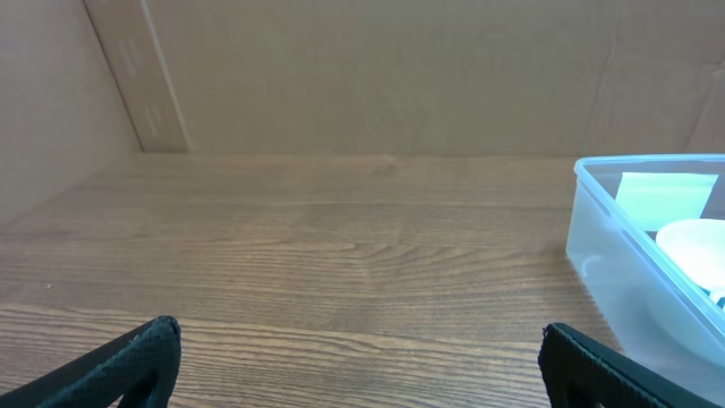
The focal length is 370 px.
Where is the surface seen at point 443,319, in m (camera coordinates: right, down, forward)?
(0.067, 0.096, 0.310)

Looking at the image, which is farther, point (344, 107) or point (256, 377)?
point (344, 107)

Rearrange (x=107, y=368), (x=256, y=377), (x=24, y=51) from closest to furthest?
(x=107, y=368), (x=256, y=377), (x=24, y=51)

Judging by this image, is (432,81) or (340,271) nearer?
(340,271)

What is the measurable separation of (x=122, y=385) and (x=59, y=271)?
42.4 cm

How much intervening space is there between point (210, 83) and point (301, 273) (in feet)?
1.273

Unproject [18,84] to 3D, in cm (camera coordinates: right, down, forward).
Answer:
(-46.1, -16.1, 48.6)

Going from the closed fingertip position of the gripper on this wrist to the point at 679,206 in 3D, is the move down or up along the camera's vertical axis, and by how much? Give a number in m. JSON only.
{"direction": "up", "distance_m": 0.032}

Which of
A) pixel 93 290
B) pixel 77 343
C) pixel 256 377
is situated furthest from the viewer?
pixel 93 290

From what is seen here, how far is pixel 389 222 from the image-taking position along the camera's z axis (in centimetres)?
43.9

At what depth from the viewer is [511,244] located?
0.393 m

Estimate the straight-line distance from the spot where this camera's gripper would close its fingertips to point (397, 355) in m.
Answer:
0.204

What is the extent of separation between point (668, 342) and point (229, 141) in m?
0.621

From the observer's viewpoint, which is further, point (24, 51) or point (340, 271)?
point (24, 51)

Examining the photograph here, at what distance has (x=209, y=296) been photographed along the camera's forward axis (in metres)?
0.346

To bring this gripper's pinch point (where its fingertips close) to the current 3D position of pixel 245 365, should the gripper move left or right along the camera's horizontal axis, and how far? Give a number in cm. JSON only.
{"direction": "left", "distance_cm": 9.0}

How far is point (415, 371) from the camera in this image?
269 mm

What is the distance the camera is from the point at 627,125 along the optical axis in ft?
1.774

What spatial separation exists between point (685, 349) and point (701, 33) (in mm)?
477

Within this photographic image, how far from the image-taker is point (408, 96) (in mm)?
558

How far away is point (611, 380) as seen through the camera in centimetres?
6.9

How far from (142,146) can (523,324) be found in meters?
0.683

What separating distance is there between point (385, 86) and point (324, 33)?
0.116 metres

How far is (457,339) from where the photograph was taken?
0.291 metres

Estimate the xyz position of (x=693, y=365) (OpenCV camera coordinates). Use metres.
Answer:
(0.180, 0.088, 0.200)

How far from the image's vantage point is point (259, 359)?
11.15 inches

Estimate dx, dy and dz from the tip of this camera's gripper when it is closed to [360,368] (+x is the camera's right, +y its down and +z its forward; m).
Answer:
(-0.002, 0.088, 0.178)
